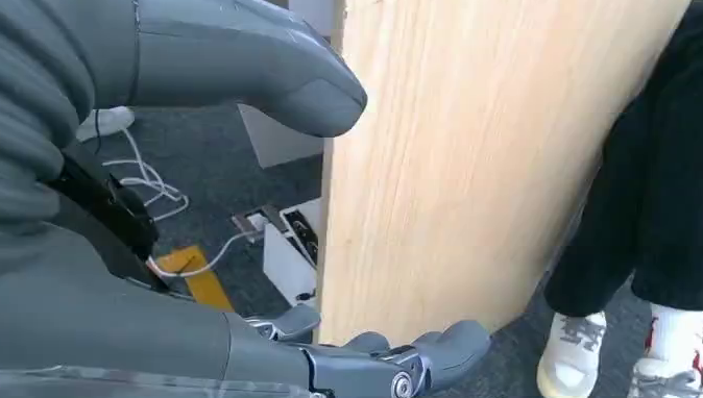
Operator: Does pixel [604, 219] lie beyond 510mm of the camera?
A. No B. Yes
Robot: B. Yes
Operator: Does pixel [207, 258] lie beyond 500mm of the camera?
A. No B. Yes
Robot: B. Yes
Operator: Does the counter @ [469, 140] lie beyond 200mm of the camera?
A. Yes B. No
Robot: A. Yes
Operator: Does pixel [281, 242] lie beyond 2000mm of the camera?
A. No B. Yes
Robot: A. No
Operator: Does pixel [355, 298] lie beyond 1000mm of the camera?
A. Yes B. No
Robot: B. No
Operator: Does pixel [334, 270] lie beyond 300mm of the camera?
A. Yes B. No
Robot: A. Yes
